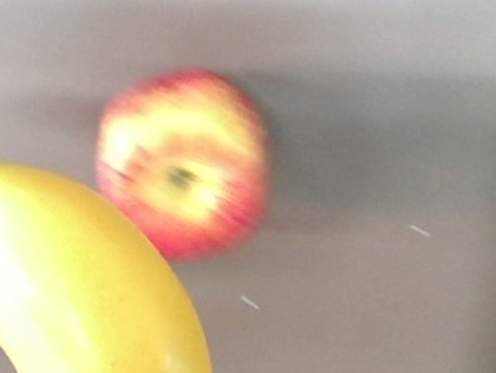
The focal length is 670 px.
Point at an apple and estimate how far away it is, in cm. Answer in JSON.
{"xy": [181, 136], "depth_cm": 24.8}
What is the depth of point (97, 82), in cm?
30.0
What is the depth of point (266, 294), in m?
0.34
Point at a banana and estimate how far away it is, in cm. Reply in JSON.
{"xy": [92, 316], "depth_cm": 13.1}
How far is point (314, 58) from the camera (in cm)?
29.2
